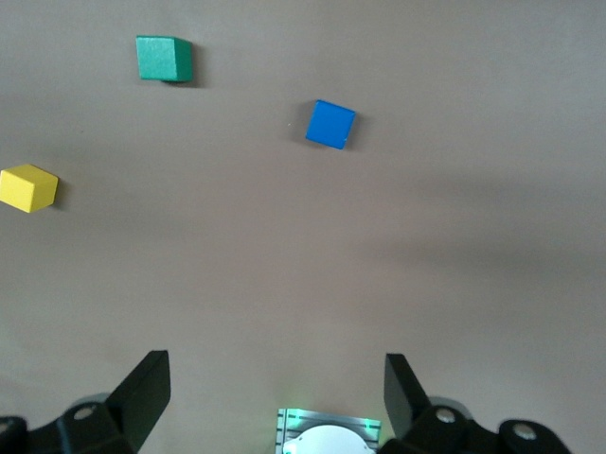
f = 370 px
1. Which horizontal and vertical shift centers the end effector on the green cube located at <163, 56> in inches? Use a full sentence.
Along its own axes, the gripper should go toward the green cube located at <163, 56> by 6.2 in to the left and 9.2 in up.
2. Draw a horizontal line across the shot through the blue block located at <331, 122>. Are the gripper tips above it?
No.
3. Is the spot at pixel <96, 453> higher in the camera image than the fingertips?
No.
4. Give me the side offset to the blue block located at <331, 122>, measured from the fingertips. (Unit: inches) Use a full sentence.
The off-center distance of the blue block located at <331, 122> from the gripper centerline is 1.8 in to the right.
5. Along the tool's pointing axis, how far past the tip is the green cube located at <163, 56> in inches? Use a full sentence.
In the gripper's forward direction, the gap from the tips to the green cube located at <163, 56> measures 12.1 in.
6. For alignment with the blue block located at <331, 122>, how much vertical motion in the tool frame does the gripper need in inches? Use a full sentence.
In the wrist view, the vertical jog that puts the tool tip in line with the blue block located at <331, 122> is 6.1 in up.
